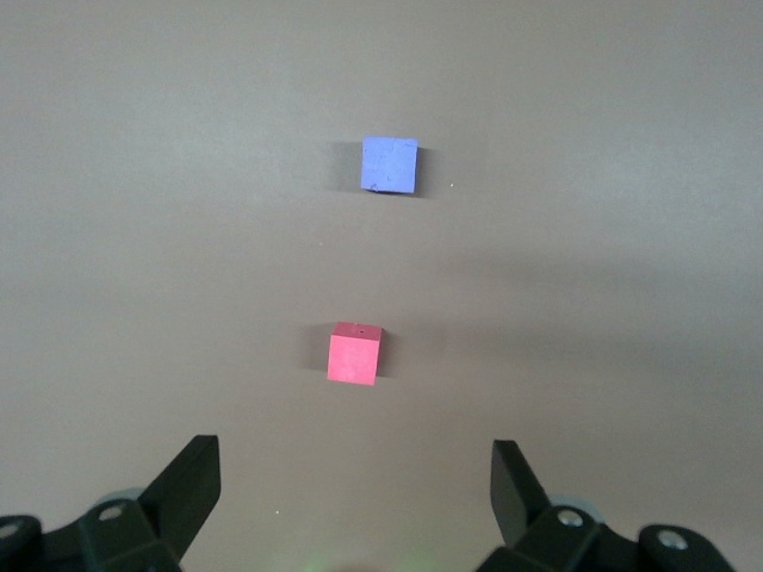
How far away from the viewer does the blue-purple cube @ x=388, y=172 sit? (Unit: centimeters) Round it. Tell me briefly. Maybe 52 cm.
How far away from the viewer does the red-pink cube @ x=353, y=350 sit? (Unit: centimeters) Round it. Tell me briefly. Maybe 57 cm.
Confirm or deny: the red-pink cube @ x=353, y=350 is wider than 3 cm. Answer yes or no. yes
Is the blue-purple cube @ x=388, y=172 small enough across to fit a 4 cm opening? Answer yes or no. no
